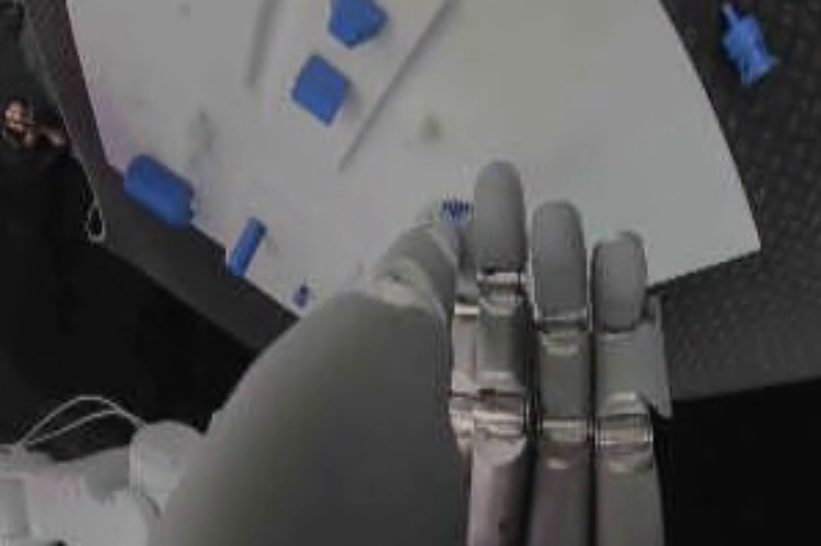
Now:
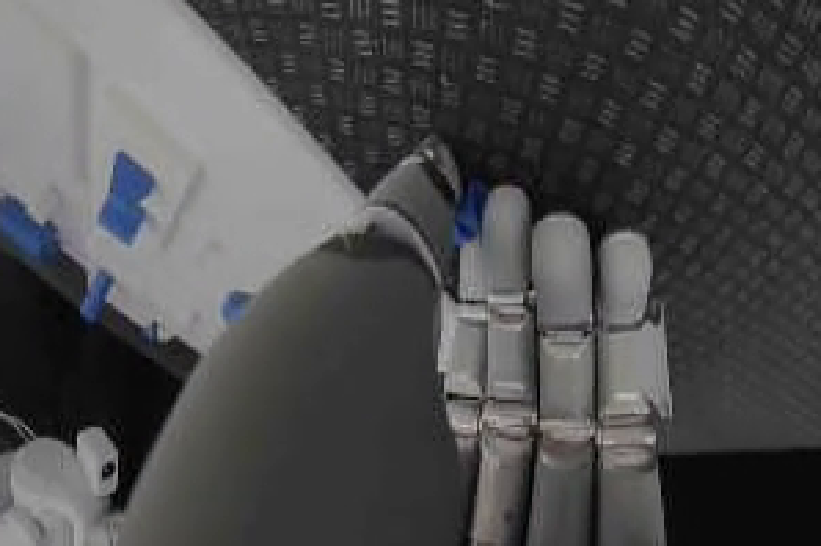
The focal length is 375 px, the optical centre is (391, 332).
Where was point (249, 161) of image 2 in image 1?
out of view
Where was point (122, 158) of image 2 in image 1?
out of view
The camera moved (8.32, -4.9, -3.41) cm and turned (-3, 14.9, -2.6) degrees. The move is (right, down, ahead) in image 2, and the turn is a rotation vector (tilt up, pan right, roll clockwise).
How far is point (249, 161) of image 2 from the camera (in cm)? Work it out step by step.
In image 1: out of view, so can't triangulate
Depth ≈ 14.3 cm
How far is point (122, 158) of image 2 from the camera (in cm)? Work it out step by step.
In image 1: out of view, so can't triangulate
Depth ≈ 14.1 cm
